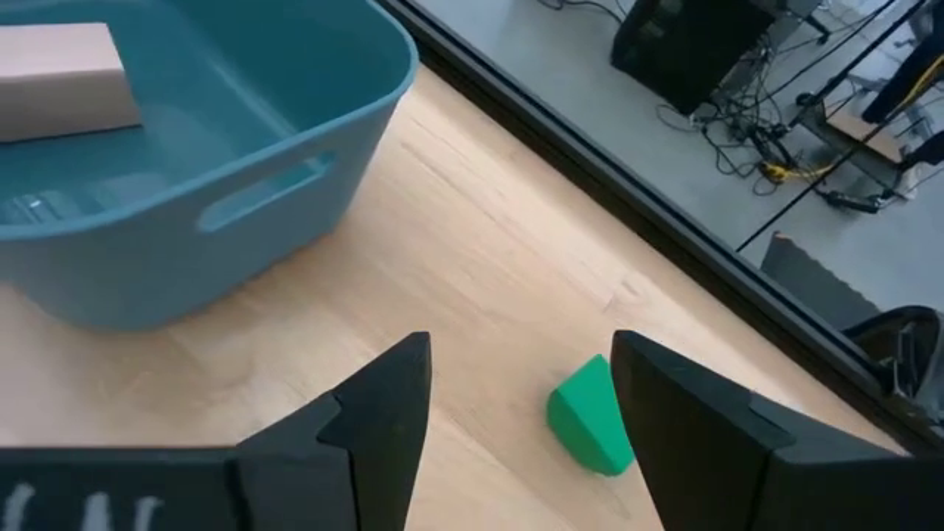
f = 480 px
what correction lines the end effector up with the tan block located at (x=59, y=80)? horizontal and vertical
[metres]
0.163 m to the left and 0.059 m up

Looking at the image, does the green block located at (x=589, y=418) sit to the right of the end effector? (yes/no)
Yes

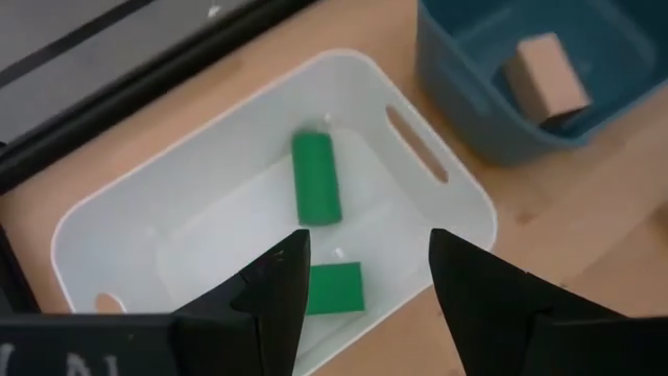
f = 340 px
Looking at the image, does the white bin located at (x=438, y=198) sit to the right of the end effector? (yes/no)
Yes

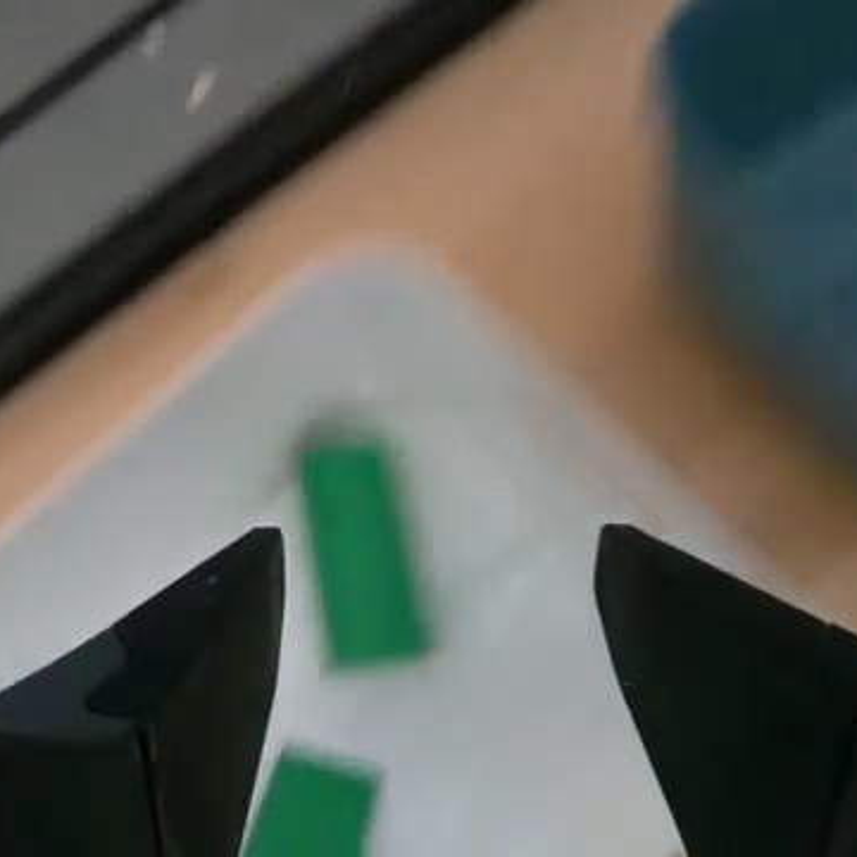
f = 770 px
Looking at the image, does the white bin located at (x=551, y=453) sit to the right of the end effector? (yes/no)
Yes

